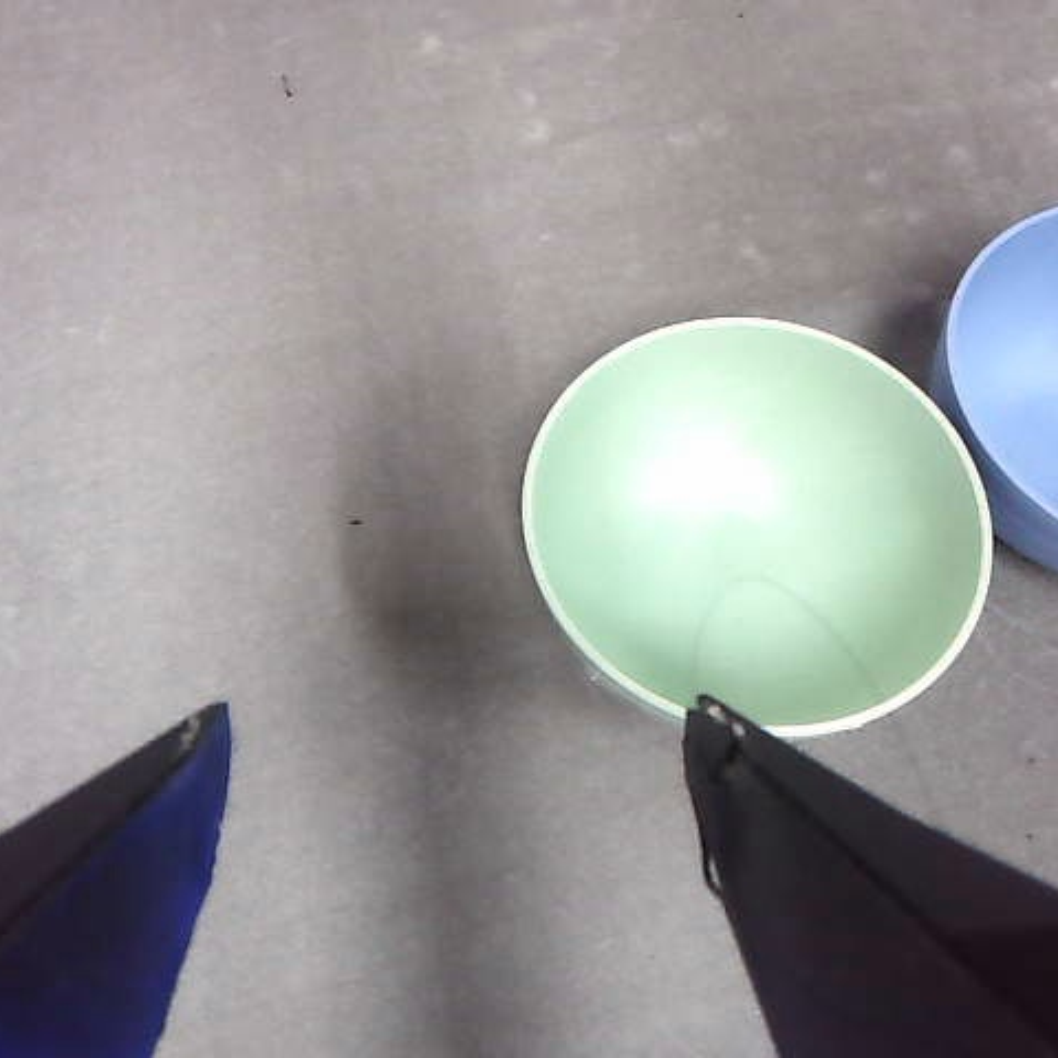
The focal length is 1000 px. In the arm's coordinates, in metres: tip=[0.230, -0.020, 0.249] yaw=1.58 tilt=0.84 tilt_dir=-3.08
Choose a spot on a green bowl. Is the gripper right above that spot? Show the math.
Green bowl: pixel (759, 519)
Where the gripper would land: (506, 931)
Error right in the image: about 0.105 m
Error up in the image: about 0.149 m
Image right, in the arm's axes = (cos(yaw), sin(yaw)) = (cos(1.58), sin(1.58)) = (-0.009, 1.000)
Image up, in the arm's axes = (-sin(yaw), cos(yaw)) = (-1.000, -0.009)
Move = error right * image right + error up * image up = 0.105 * (-0.009, 1.000) + 0.149 * (-1.000, -0.009) = (-0.150, 0.104) m
New position = tip + move = (0.230, -0.020) + (-0.150, 0.104) = (0.080, 0.084) m
Distance to move = sqrt((-0.150)^2 + 0.104^2) = 0.183 m
Lined up (within 0.02 m)? 0.183 >= 0.02, so no
